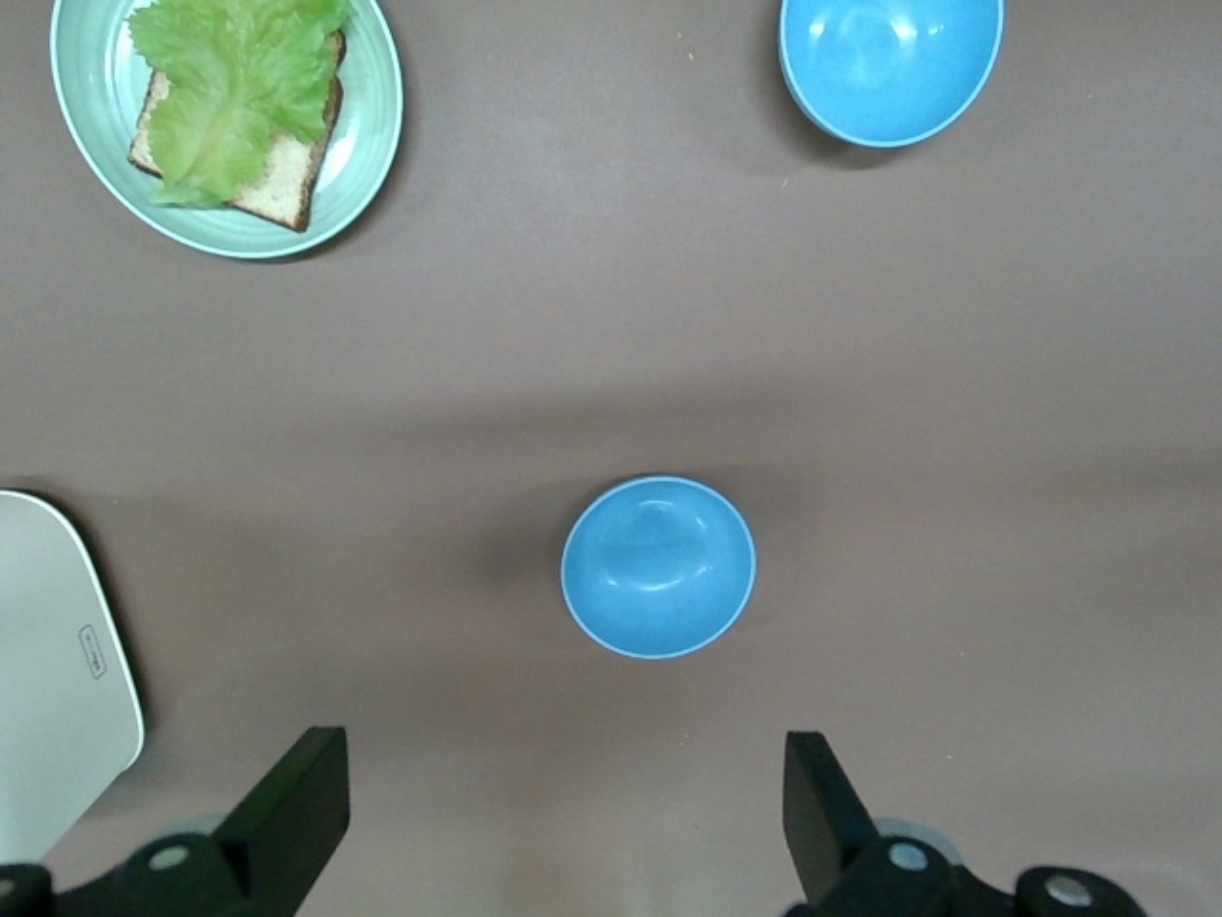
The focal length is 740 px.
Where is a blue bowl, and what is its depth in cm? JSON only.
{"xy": [659, 554], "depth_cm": 55.5}
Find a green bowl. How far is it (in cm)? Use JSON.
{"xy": [100, 71], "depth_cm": 44.7}
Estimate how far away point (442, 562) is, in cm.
55.3
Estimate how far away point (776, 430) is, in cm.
54.3
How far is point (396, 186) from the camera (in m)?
0.483
